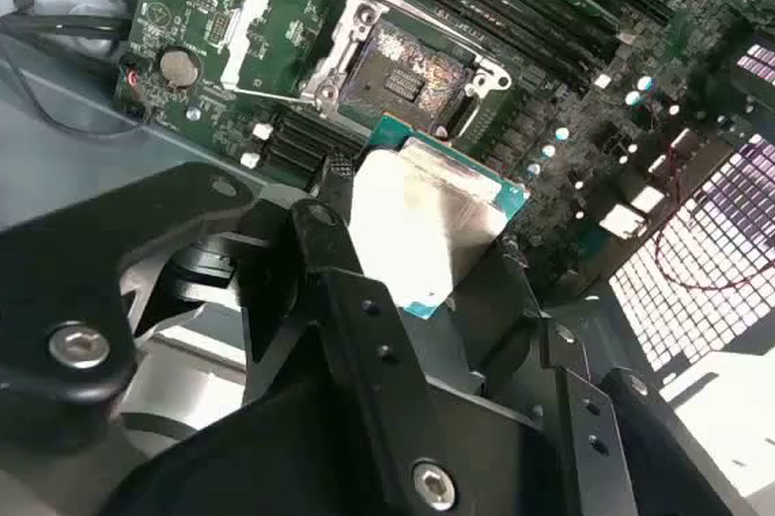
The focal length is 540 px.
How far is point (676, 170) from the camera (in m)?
0.308
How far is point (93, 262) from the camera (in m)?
0.072
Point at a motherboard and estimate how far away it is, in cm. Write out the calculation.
Position in the image: (559, 54)
Edge pixels: (127, 111), (721, 111)
Apparent span = 721 − 127 = 594 px
True span ≈ 33.3 cm
Depth = focal length × true span ÷ apparent span = 540 × 33.3 ÷ 594 = 30.3 cm
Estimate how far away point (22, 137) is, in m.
0.259
